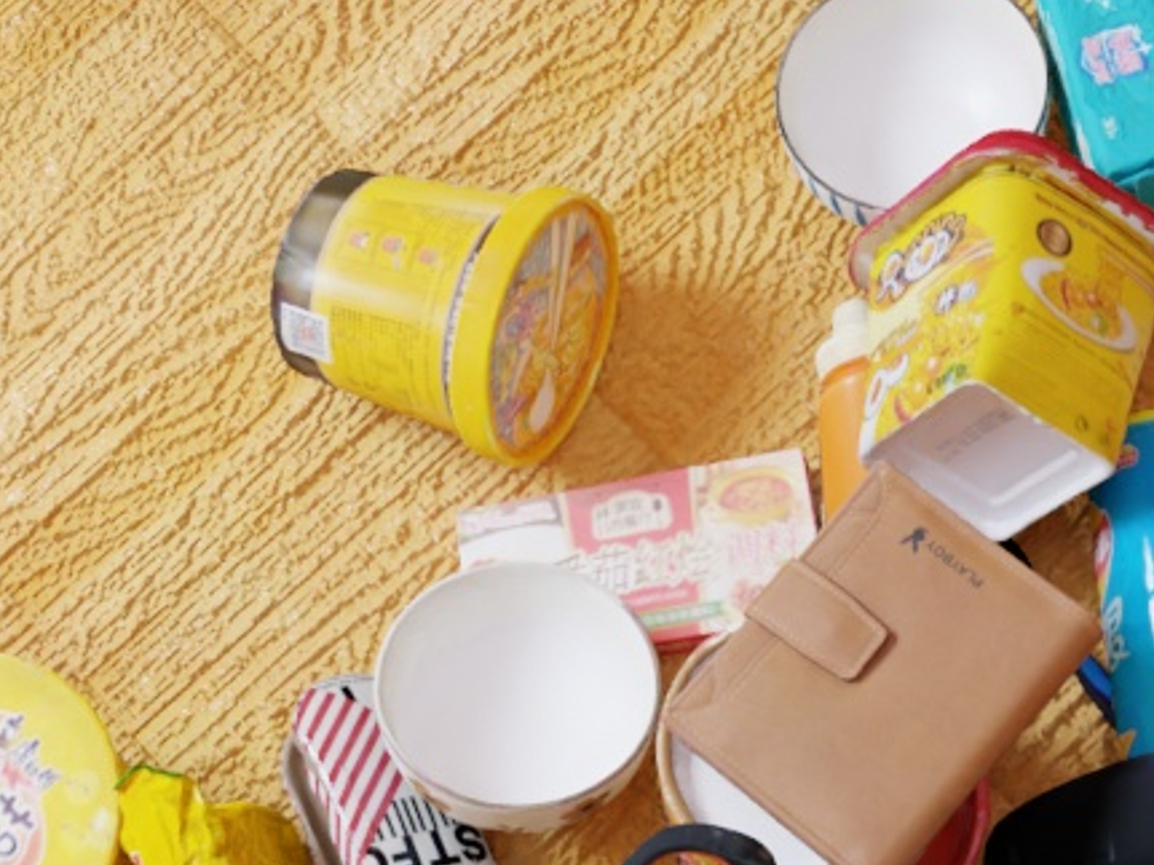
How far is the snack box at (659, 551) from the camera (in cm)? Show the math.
Endpoints: (459, 565), (813, 497)
True size ≈ 15.3 cm
Apparent size = √((813 − 459)² + (565 − 497)²) = 360 px
Focal length ≈ 2460 px
Depth = focal length × true size ÷ apparent size = 2460 × 15.3 ÷ 360 = 104.5 cm
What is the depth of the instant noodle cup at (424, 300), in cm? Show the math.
Endpoints: (269, 313), (615, 313)
True size ≈ 14.8 cm
Apparent size = 615 − 269 = 346 px
Depth = focal length × true size ÷ apparent size = 2460 × 14.8 ÷ 346 = 105.2 cm
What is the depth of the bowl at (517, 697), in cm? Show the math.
Endpoints: (373, 686), (662, 686)
True size ≈ 11.6 cm
Apparent size = 662 − 373 = 289 px
Depth = focal length × true size ÷ apparent size = 2460 × 11.6 ÷ 289 = 98.7 cm
